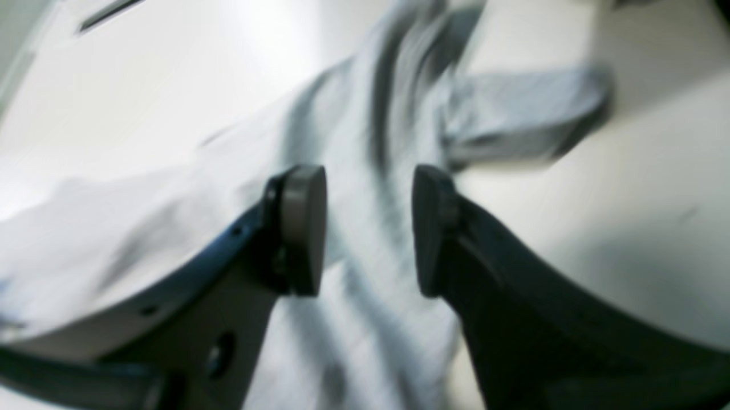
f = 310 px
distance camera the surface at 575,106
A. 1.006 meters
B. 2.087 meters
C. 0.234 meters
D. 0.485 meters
C
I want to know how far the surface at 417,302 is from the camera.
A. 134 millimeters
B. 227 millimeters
B
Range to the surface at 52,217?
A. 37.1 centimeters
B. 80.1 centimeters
A
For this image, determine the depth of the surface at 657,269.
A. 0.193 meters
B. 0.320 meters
A
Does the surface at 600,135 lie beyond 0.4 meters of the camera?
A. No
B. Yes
A
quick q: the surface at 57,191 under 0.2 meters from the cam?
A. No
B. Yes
A
